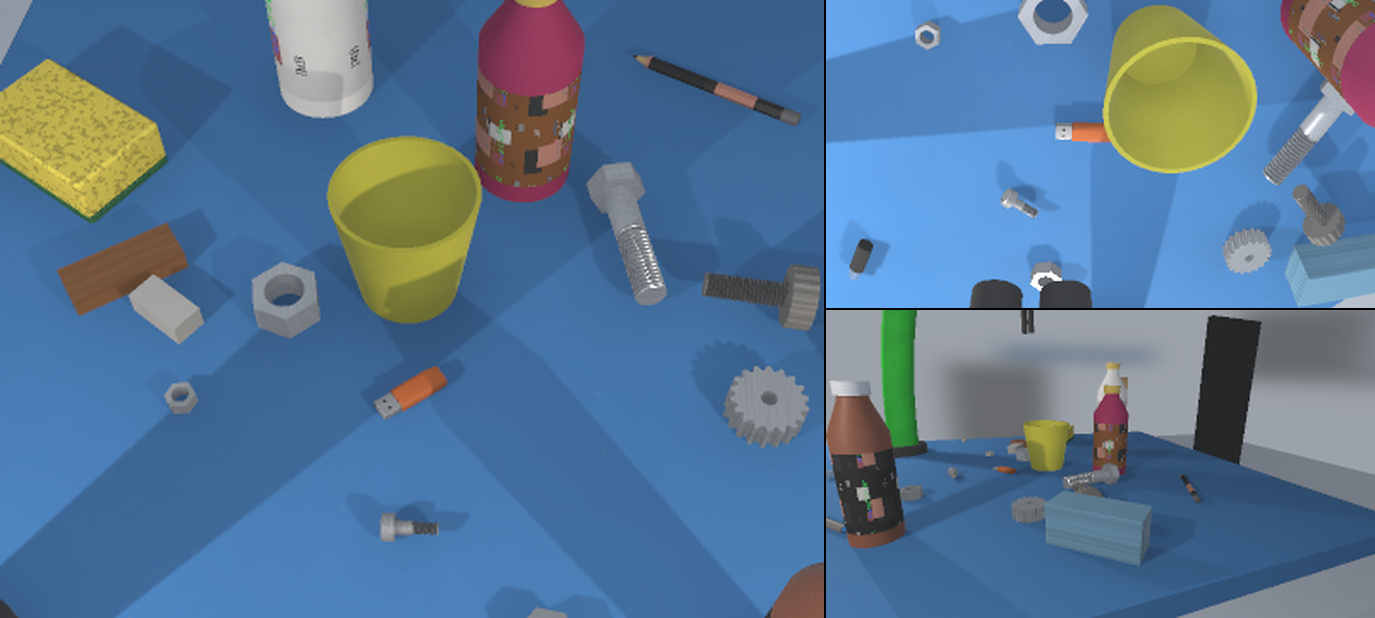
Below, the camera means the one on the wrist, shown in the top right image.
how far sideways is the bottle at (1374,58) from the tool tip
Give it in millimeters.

Something like 166 mm to the right.

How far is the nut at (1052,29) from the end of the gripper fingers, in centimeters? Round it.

Looks like 24 cm.

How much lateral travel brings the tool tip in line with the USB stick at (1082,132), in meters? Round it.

0.02 m to the right or so.

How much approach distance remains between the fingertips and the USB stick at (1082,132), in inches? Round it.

Looks like 10 in.

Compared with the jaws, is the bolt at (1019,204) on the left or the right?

Going by the photo, left.

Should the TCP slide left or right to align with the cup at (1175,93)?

The cup at (1175,93)? right.

